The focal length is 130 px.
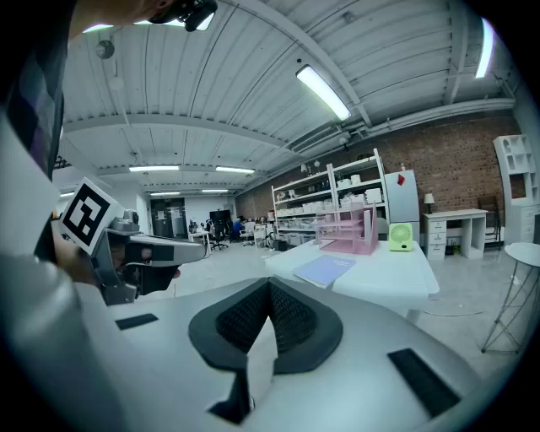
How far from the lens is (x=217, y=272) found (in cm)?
248.5

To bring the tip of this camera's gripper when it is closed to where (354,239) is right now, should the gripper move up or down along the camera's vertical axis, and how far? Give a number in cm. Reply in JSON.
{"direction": "down", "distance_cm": 8.0}

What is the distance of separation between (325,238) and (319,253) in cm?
10.3

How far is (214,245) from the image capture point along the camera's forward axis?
16.029ft

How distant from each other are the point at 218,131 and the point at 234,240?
15.741 ft

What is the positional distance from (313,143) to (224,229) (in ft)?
13.885

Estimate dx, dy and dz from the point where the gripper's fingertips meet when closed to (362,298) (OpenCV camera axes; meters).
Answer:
(0.318, 0.223, 0.212)

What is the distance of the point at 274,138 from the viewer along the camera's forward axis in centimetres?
283.2

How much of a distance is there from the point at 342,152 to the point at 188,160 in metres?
4.189

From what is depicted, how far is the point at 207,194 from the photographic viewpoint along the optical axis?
5378 mm

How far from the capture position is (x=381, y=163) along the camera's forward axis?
1.945 m

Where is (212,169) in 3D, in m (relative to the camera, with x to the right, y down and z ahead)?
(-1.863, -1.527, 3.909)

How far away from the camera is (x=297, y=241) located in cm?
335.8

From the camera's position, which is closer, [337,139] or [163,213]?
[337,139]

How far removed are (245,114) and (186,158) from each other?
2.167m

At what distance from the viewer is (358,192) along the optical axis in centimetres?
247.2

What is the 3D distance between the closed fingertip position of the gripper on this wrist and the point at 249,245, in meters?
4.785

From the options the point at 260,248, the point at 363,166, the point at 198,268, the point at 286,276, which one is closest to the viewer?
the point at 286,276

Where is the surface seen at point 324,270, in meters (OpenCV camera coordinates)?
(0.240, 0.237, 0.491)

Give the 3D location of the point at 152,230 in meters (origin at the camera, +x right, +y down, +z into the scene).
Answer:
(-4.930, 0.676, 4.289)

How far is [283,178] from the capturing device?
4.522 meters

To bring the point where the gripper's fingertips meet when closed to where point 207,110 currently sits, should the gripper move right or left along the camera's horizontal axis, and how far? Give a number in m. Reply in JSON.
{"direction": "left", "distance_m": 0.989}

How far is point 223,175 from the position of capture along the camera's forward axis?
4684 mm

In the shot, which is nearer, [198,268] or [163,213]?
[198,268]

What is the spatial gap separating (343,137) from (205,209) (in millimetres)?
5586

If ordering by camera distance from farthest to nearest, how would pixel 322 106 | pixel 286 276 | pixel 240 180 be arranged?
pixel 240 180, pixel 322 106, pixel 286 276

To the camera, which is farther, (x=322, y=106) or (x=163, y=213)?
(x=163, y=213)
